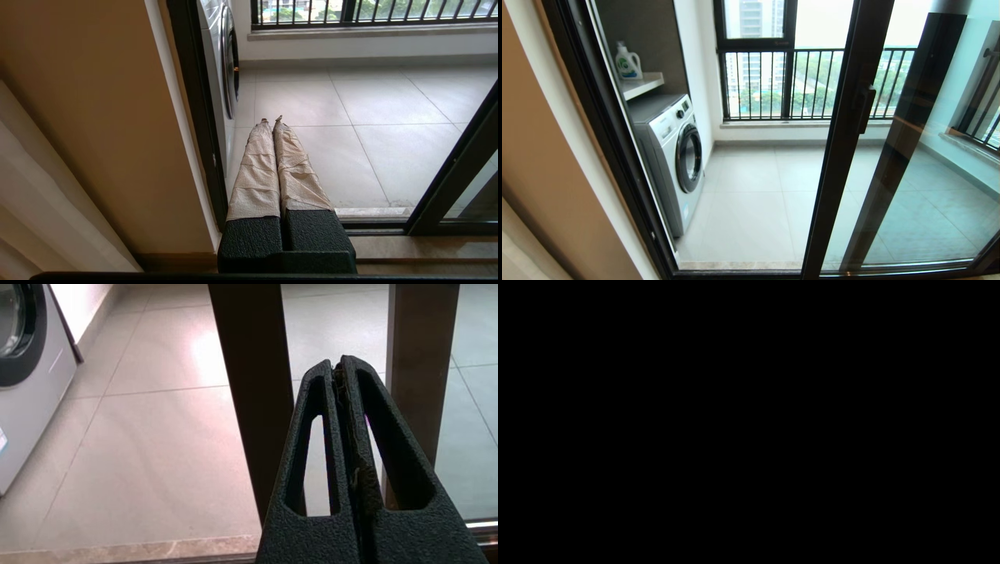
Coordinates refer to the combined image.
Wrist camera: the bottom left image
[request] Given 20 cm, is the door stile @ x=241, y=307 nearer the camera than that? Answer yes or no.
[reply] No.
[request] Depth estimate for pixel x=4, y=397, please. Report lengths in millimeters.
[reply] Its depth is about 1245 mm.
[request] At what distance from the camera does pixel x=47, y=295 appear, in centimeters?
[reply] That's 142.5 cm.
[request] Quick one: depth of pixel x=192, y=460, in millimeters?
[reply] Pixel x=192, y=460 sits about 1333 mm away.
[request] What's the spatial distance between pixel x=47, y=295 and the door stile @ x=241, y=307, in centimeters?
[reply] Just about 108.0 cm.
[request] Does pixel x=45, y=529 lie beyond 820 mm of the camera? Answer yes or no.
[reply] Yes.
